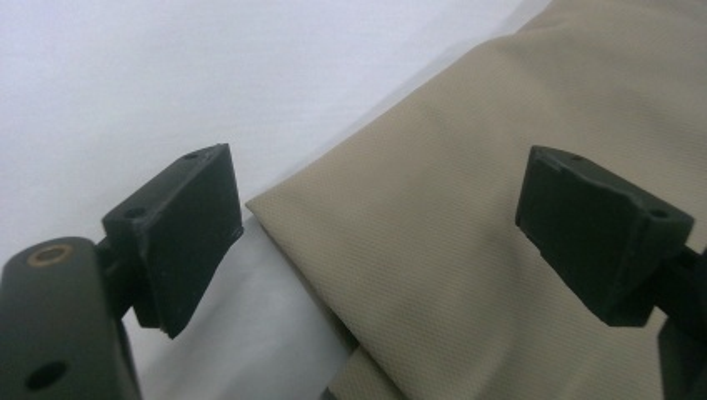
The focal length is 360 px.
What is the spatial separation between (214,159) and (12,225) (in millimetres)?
78

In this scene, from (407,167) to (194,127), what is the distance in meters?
0.075

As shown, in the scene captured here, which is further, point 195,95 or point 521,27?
point 521,27

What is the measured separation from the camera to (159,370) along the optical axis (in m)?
0.104

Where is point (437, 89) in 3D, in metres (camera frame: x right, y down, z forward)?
(0.029, -0.038, 0.125)

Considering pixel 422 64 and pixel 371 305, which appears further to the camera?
pixel 422 64

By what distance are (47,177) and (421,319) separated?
0.409ft

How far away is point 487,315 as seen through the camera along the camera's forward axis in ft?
0.338

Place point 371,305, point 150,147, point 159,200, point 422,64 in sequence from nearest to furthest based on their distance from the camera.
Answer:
1. point 159,200
2. point 371,305
3. point 150,147
4. point 422,64

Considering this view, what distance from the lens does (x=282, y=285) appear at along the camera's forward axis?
115mm

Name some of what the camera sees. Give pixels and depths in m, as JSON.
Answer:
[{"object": "cloth", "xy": [466, 250], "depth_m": 0.108}]

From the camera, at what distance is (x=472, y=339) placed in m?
0.100

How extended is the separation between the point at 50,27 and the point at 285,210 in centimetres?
11.2

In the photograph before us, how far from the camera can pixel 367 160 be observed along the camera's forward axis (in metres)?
0.114

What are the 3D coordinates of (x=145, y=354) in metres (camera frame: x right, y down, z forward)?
(-0.061, 0.045, 0.105)

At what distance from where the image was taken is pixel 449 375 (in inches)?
3.80

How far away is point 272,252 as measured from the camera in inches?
4.62

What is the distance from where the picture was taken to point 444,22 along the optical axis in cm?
15.0
